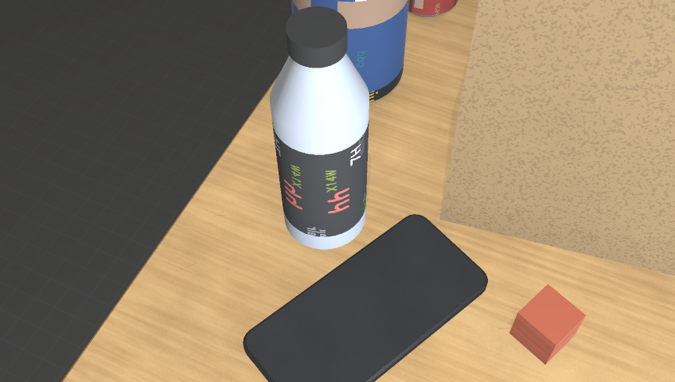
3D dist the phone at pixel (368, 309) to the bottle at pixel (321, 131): 11.9 centimeters
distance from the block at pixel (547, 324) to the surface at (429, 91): 21.2 centimeters
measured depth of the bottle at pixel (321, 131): 38.2 centimeters
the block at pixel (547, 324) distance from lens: 41.3 centimeters
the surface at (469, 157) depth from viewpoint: 42.9 centimeters
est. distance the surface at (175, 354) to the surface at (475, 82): 23.1 centimeters
